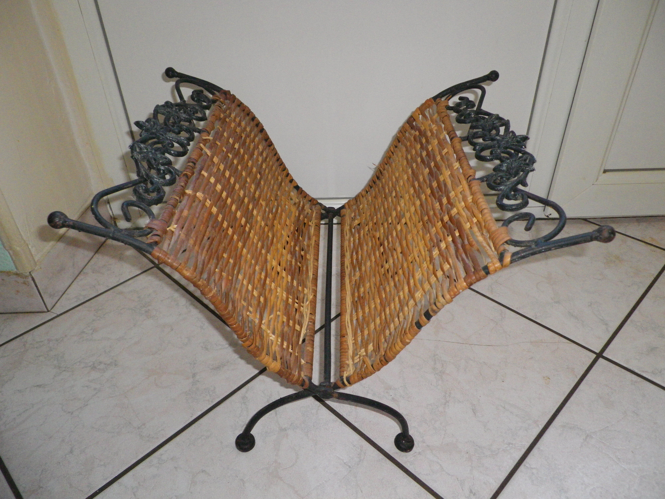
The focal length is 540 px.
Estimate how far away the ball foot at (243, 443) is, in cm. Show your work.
Opposite edges: (235, 442), (255, 442)
Real size ≈ 2.5 cm
Size in pixels = 255 − 235 = 20 px
Depth = focal length × real size ÷ size in pixels = 540 × 2.5 ÷ 20 = 67.5 cm
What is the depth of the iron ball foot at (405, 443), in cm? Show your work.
Opposite edges: (394, 442), (414, 442)
Real size ≈ 2.5 cm
Size in pixels = 414 − 394 = 20 px
Depth = focal length × real size ÷ size in pixels = 540 × 2.5 ÷ 20 = 67.5 cm
